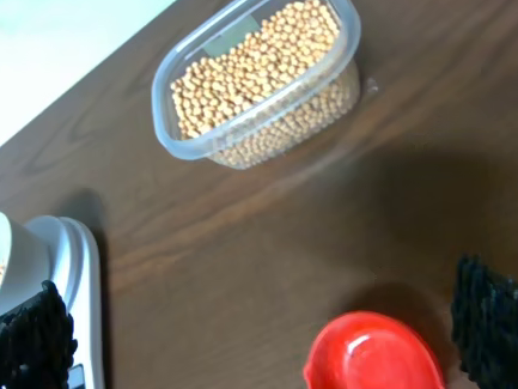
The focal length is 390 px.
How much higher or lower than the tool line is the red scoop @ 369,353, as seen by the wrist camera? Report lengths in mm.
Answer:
103 mm down
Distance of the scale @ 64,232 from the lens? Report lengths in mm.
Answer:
about 359 mm
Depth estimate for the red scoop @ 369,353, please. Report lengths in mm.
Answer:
about 206 mm
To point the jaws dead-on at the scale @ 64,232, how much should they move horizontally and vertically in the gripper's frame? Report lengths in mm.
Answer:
172 mm to the left; 130 mm down
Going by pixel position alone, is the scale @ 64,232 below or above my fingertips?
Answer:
above
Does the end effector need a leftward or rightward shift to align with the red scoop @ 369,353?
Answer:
right
